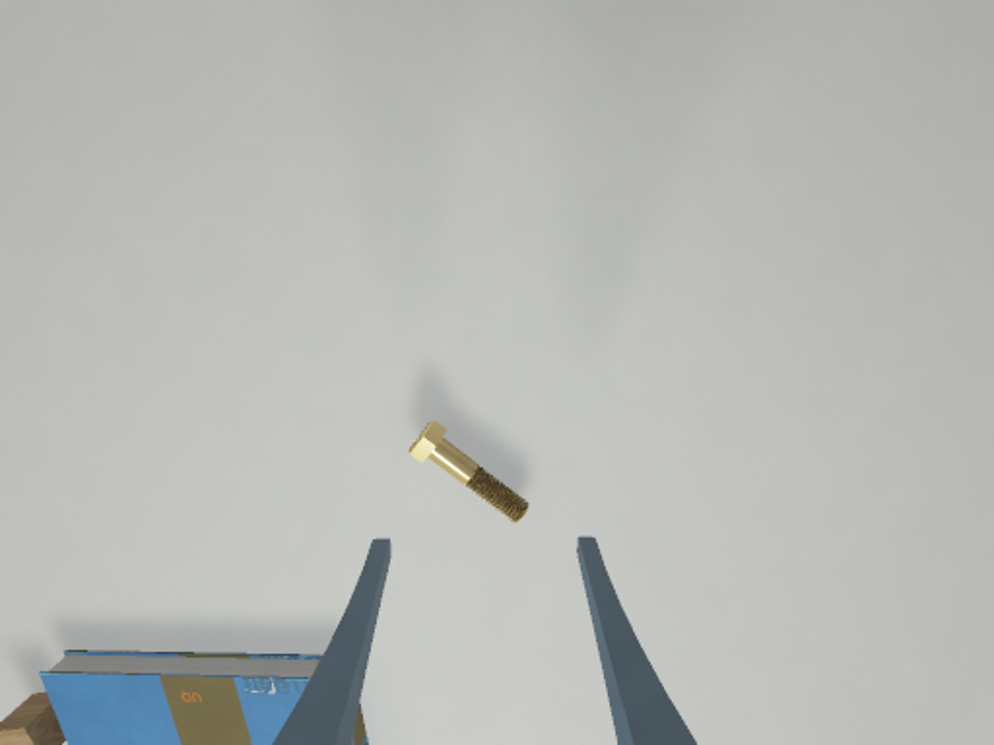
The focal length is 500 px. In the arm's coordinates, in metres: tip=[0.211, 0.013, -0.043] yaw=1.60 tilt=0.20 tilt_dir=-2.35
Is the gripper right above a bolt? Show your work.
Bolt: pixel (466, 472)
Going straight down, the gripper lands at: (497, 488)
Error right in the picture ≈ -0.011 m
Error up in the picture ≈ 0.008 m
Picture right, in the arm's axes = (cos(yaw), sin(yaw)) = (cos(1.60), sin(1.60)) = (-0.029, 1.000)
Picture up, in the arm's axes = (-sin(yaw), cos(yaw)) = (-1.000, -0.029)
Move = error right × picture right + error up × picture up = -0.011 × (-0.029, 1.000) + 0.008 × (-1.000, -0.029) = (-0.008, -0.011) m
New position = tip + move = (0.211, 0.013) + (-0.008, -0.011) = (0.203, 0.002) m
Distance to move = √((-0.008)² + (-0.011)²) = 0.014 m
Lined up (within 0.02 m)? 0.014 < 0.02, so yes
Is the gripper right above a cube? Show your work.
Cube: pixel (32, 724)
Going straight down, the gripper lands at: (497, 488)
Error right in the picture ≈ -0.227 m
Error up in the picture ≈ -0.137 m
Picture right, in the arm's axes = (cos(yaw), sin(yaw)) = (cos(1.60), sin(1.60)) = (-0.029, 1.000)
Picture up, in the arm's axes = (-sin(yaw), cos(yaw)) = (-1.000, -0.029)
Move = error right × picture right + error up × picture up = -0.227 × (-0.029, 1.000) + (-0.137) × (-1.000, -0.029) = (0.144, -0.223) m
New position = tip + move = (0.211, 0.013) + (0.144, -0.223) = (0.355, -0.210) m
Distance to move = √(0.144² + (-0.223)²) = 0.265 m
Lined up (within 0.02 m)? 0.265 ≥ 0.02, so no
